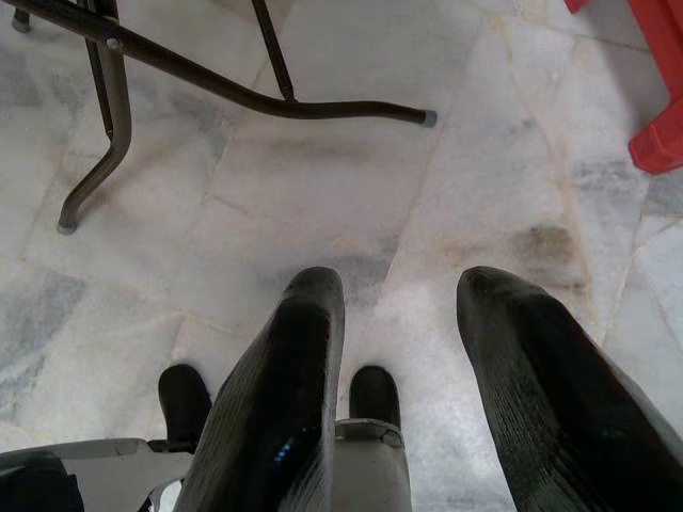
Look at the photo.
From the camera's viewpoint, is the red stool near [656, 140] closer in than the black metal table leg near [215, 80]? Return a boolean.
False

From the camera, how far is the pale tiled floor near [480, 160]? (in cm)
68.2

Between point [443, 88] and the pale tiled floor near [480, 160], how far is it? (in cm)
13.9

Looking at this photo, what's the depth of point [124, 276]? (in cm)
70.0

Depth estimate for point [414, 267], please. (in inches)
26.0

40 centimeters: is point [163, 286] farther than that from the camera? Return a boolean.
True

